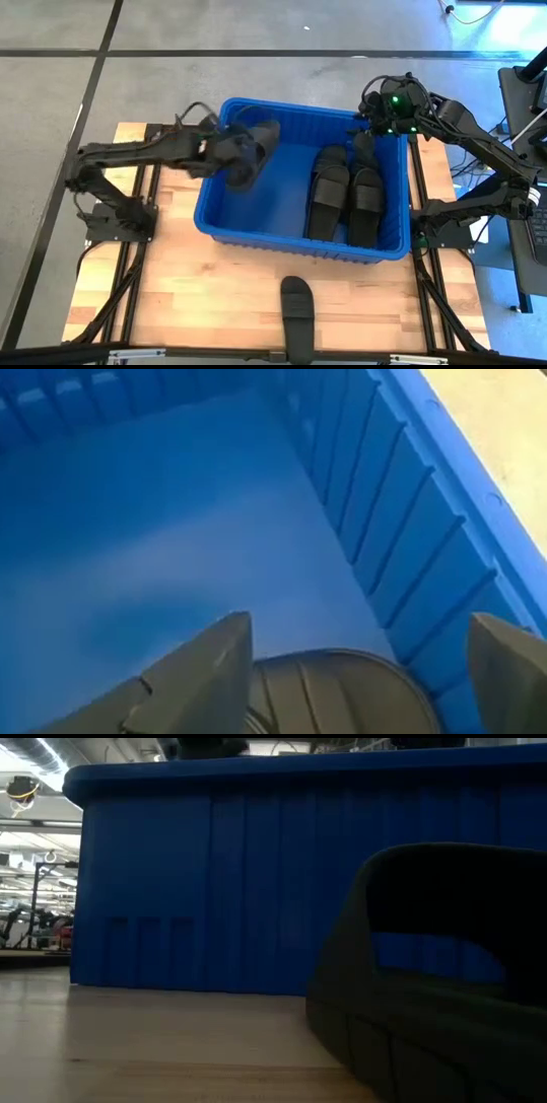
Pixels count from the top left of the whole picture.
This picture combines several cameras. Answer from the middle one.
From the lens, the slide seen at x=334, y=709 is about 13.1 inches away.
